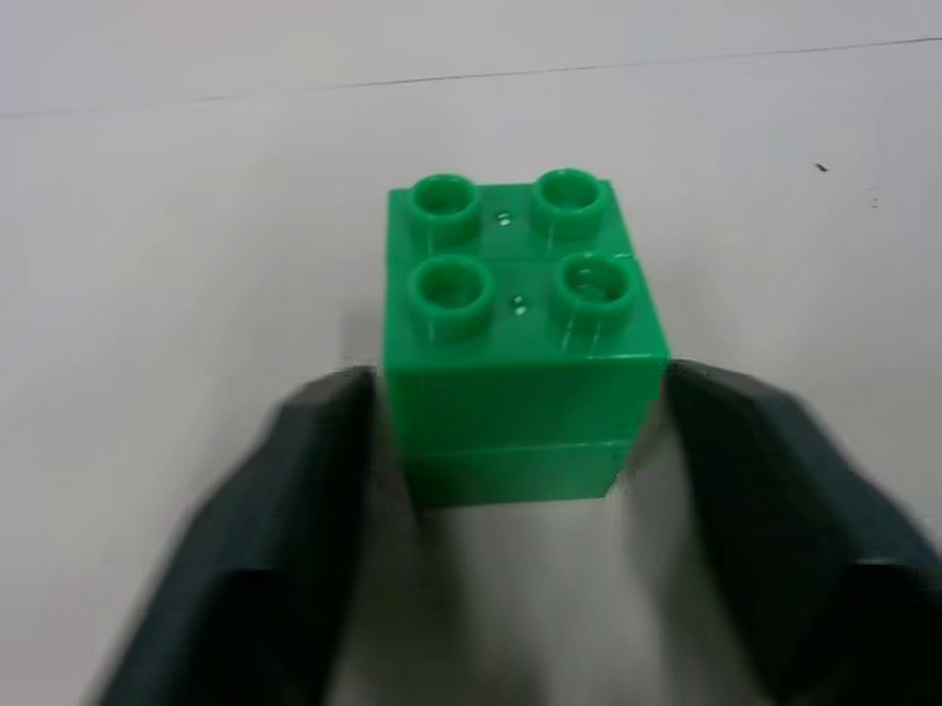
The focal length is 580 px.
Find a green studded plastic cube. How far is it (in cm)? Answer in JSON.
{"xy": [524, 356], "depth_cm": 7.3}
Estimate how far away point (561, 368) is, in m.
0.07
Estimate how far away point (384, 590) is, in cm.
9.1
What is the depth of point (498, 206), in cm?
9.2
